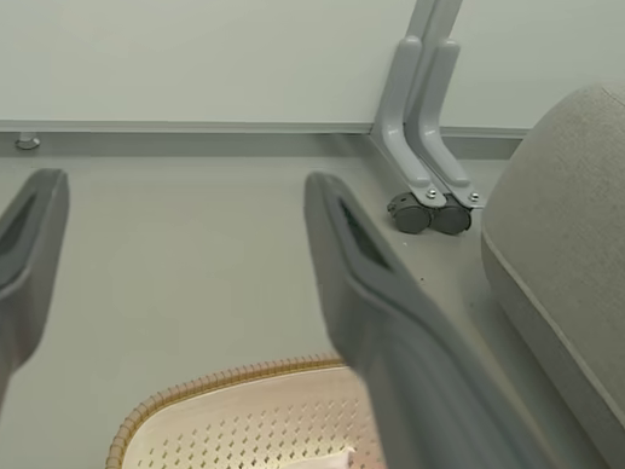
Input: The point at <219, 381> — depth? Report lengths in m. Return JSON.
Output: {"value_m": 0.481}
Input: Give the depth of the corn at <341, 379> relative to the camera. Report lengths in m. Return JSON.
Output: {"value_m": null}
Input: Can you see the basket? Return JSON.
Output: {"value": true}
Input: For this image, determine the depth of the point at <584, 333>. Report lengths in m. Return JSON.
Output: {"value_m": 0.651}
